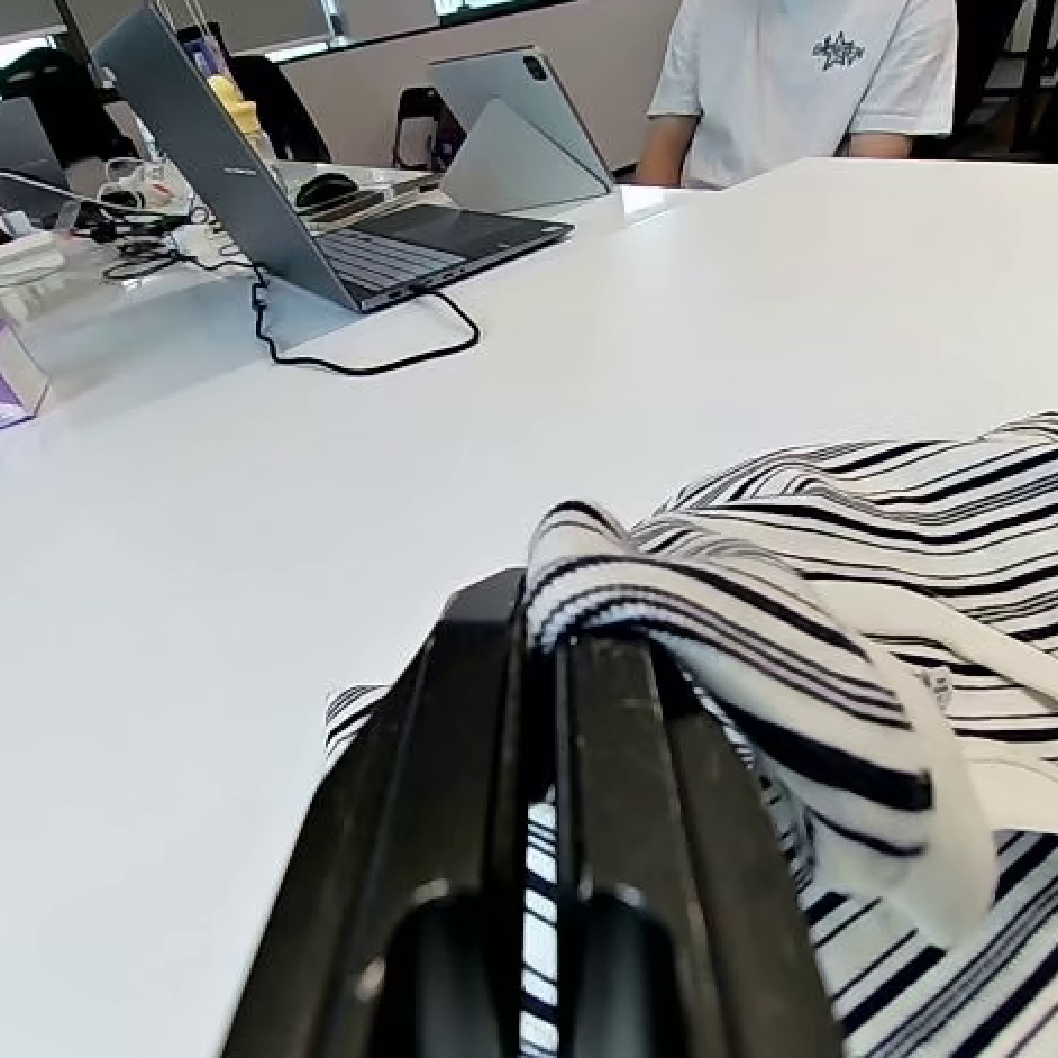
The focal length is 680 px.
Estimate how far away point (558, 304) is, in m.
0.575
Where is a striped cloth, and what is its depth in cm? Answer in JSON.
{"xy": [1050, 587], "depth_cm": 21.0}
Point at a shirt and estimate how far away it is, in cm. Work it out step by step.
Pixel: (787, 68)
Edges: (659, 84), (953, 84)
Apparent span = 953 - 659 = 294 px
Real span ≈ 48.1 cm
Depth = focal length * real span / apparent span = 680 * 48.1 / 294 = 111.3 cm
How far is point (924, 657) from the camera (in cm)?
18.7
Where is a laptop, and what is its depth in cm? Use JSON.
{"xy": [407, 259], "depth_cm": 72.4}
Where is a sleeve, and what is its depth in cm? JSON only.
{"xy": [906, 102], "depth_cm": 104.3}
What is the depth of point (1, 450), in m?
0.512
